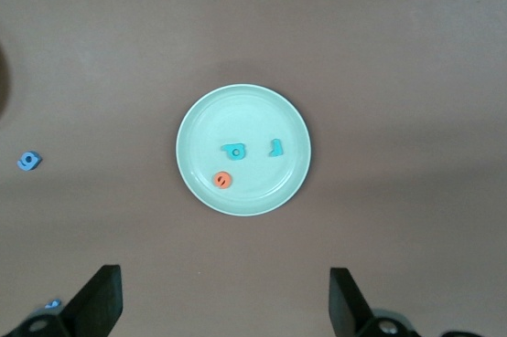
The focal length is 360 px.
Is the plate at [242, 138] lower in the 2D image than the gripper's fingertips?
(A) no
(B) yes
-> A
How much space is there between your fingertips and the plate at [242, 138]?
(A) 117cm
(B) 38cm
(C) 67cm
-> B
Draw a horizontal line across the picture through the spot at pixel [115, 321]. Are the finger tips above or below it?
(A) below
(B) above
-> B
